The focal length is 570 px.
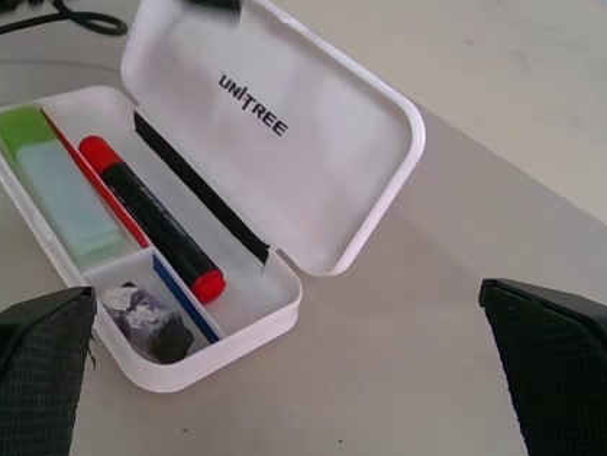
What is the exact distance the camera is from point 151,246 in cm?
25.9

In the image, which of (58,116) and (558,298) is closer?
(558,298)

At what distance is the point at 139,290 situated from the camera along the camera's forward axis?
9.76 inches

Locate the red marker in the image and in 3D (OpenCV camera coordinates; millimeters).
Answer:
(149, 214), at (-75, -6, 275)

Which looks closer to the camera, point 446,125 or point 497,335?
point 497,335

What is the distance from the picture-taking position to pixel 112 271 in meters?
0.25

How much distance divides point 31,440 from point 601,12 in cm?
71.6

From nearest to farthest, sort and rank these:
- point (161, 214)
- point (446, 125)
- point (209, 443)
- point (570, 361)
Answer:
point (570, 361), point (209, 443), point (161, 214), point (446, 125)

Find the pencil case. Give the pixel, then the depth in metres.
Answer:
[226,184], 0.307 metres

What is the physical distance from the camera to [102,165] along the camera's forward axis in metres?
0.30

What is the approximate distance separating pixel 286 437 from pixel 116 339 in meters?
0.08

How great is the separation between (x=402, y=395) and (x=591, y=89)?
15.09 inches

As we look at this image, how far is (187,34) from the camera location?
1.020 feet

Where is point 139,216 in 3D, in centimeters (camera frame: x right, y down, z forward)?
(-8.0, -0.6, 27.5)

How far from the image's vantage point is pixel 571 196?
38.6 centimetres

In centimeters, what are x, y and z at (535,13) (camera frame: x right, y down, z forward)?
(23.6, -22.0, 62.1)

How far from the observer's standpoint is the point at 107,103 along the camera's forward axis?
35.0cm

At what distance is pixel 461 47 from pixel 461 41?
0.57 inches

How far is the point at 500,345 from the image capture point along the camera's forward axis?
100 millimetres
